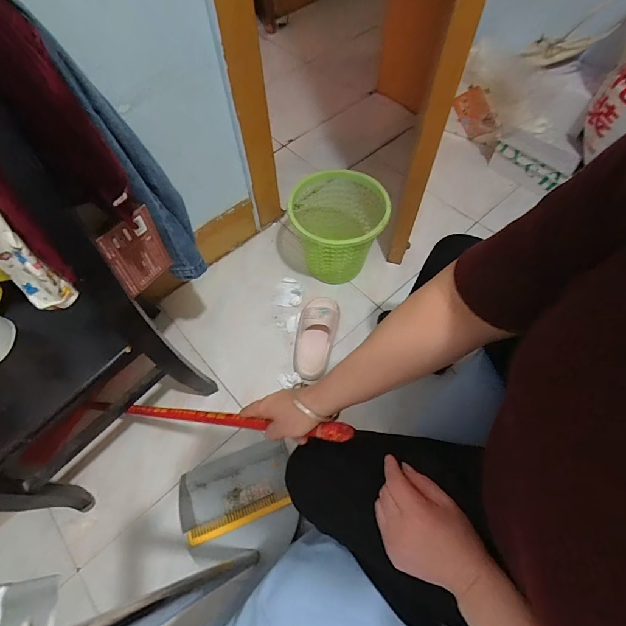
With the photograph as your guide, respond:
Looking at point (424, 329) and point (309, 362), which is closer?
point (424, 329)

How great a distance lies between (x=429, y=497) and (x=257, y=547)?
53.3 cm

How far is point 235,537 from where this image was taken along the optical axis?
780 mm

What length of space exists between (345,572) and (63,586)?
29.93 inches

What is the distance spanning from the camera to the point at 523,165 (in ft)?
4.843

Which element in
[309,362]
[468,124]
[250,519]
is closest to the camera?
[250,519]

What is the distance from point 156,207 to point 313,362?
60.5 centimetres

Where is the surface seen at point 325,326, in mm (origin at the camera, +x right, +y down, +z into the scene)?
(34, 37, 1060)

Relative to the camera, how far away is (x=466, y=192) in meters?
1.516

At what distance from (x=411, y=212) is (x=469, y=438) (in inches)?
31.18

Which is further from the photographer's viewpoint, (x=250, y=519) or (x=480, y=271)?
(x=250, y=519)

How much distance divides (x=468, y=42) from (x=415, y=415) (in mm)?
667

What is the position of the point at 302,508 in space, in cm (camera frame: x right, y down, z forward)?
(-1.4, 25.5, 48.9)

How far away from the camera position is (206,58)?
34.57 inches

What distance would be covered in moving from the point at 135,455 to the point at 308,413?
0.733m

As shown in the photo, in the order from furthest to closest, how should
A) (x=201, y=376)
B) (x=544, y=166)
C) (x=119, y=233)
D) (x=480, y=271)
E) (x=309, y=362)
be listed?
1. (x=544, y=166)
2. (x=309, y=362)
3. (x=201, y=376)
4. (x=119, y=233)
5. (x=480, y=271)

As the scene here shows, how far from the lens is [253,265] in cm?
126.2

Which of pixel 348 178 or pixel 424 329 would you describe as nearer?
pixel 424 329

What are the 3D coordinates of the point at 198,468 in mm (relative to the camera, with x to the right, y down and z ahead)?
(-295, 397, 946)

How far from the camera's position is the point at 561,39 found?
1.356 metres

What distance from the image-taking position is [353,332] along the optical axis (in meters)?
1.129

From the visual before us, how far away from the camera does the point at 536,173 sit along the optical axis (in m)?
1.446

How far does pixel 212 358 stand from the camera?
3.597 ft
